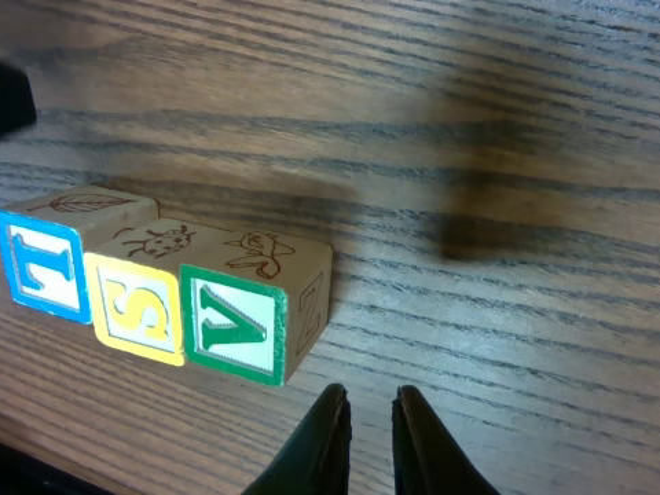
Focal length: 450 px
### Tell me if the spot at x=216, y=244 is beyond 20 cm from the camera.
no

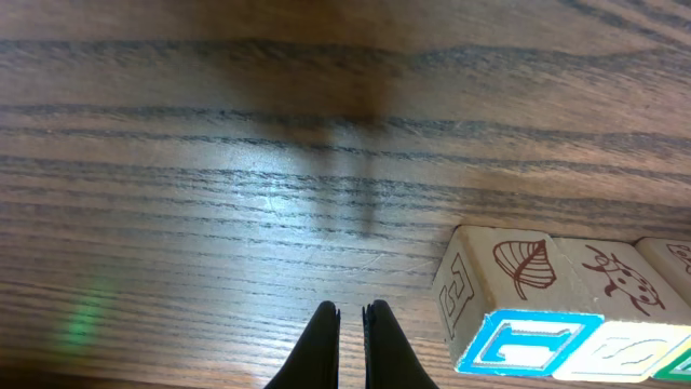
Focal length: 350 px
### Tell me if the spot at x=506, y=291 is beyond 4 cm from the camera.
yes

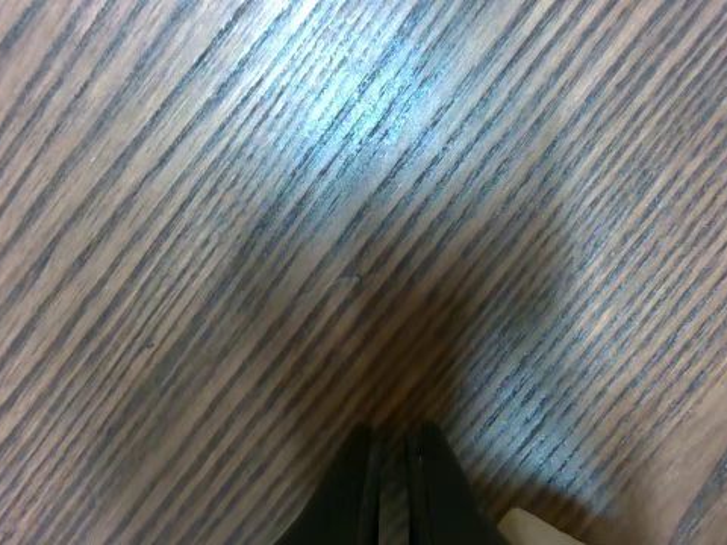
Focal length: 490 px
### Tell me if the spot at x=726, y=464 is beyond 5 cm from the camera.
yes

